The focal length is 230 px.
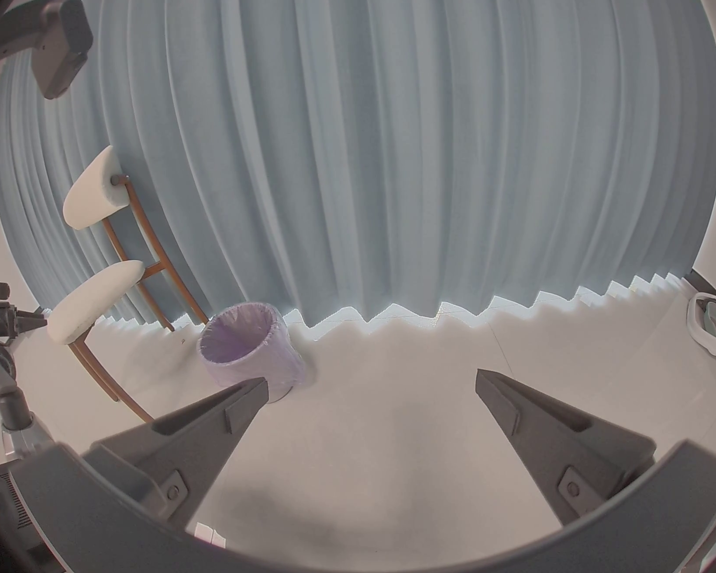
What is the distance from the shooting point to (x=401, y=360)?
2.292ft

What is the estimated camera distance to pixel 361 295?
75.3cm

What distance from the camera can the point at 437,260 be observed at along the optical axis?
0.63 meters

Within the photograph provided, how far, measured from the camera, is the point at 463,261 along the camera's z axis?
68.1cm

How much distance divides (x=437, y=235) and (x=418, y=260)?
116mm

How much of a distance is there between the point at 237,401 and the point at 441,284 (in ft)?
2.33

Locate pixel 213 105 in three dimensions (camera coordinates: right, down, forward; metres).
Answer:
(-0.393, -0.464, 0.430)

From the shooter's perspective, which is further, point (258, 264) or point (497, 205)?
point (258, 264)

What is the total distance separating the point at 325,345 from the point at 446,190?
0.64 m

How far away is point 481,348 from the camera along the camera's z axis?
66.9 cm

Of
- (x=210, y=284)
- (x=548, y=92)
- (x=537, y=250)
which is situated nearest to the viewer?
(x=548, y=92)

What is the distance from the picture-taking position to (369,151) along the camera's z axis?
51.5cm

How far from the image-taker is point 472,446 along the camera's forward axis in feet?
1.47

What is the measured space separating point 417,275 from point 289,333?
21.16 inches

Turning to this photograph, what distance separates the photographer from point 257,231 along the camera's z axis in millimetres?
694

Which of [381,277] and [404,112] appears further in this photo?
[381,277]

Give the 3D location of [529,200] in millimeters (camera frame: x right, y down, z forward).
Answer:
(496, -244, 519)

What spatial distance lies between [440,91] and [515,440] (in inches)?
23.60

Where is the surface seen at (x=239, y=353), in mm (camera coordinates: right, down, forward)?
(-372, 212, 658)

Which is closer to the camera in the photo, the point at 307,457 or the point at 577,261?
the point at 307,457

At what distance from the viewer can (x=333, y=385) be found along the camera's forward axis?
66.6cm

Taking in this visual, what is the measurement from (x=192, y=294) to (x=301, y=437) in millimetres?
634

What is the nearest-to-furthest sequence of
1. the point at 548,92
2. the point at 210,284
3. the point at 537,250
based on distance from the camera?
the point at 548,92, the point at 537,250, the point at 210,284
